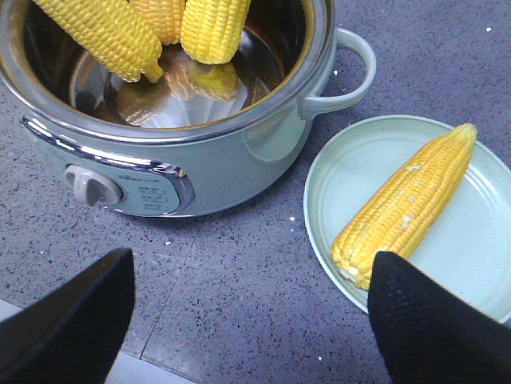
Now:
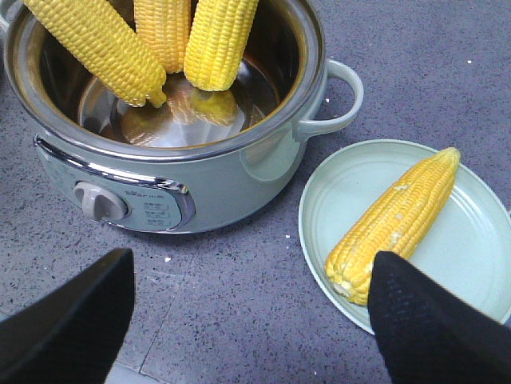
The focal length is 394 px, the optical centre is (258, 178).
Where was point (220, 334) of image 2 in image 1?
[223, 320]
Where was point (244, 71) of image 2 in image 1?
[246, 41]
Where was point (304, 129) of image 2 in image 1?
[311, 106]
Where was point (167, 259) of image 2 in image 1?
[167, 243]
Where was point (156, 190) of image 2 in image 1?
[151, 174]
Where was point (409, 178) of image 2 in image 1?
[423, 157]
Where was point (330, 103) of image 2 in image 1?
[338, 76]
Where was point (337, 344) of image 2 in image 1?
[343, 330]
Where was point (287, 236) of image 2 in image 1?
[292, 218]
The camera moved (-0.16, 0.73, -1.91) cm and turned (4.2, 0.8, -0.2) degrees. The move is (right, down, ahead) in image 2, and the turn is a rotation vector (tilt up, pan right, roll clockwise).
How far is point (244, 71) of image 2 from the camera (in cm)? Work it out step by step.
Match in image 1: (246, 41)
Lens distortion: small
Corrected for the turn = (246, 41) rotated by (-4.2, -0.8, 0.2) degrees = (241, 73)
Disparity in x = 241 − 244 = -3 px, too small to triangulate
Depth by eye ≈ 41.6 cm
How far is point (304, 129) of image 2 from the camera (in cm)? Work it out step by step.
Match in image 1: (311, 106)
Lens distortion: small
Corrected for the turn = (311, 106) rotated by (-4.2, -0.8, 0.2) degrees = (305, 136)
Disparity in y = 136 − 129 = 7 px, too small to triangulate
Depth by eye ≈ 29.0 cm
